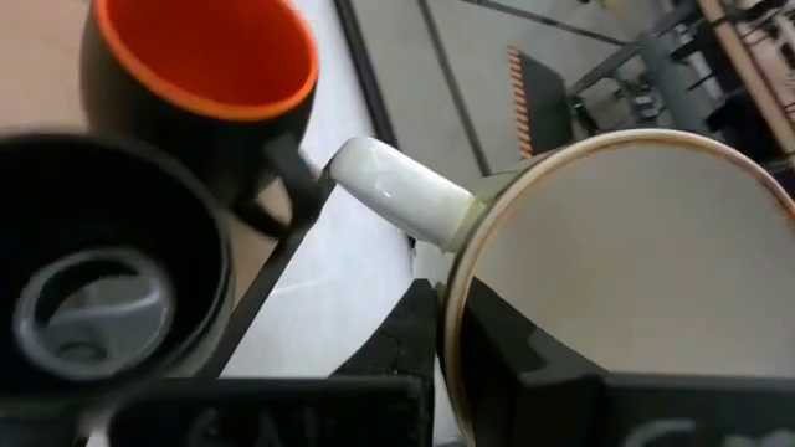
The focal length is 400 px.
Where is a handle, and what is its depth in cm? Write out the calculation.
Position in the image: (431, 209)
Opposite edges: (387, 219), (419, 164)
Apparent size = √((419 − 387)² + (219 − 164)²) = 64 px
Real size ≈ 1.7 cm
Depth = focal length × real size ÷ apparent size = 400 × 1.7 ÷ 64 = 10.6 cm
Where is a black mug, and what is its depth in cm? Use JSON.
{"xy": [200, 66], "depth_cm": 19.8}
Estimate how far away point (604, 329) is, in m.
0.130
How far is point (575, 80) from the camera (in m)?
2.685
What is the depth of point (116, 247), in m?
0.160
